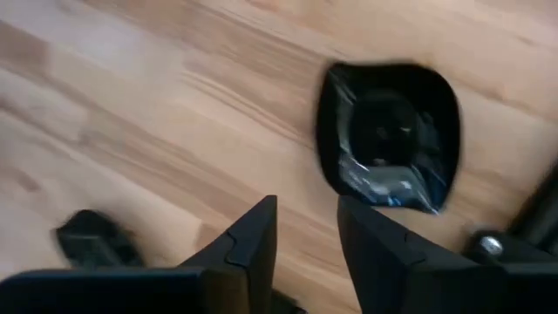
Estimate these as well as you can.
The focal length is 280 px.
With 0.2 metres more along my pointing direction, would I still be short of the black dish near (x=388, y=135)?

no

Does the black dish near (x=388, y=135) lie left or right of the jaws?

right

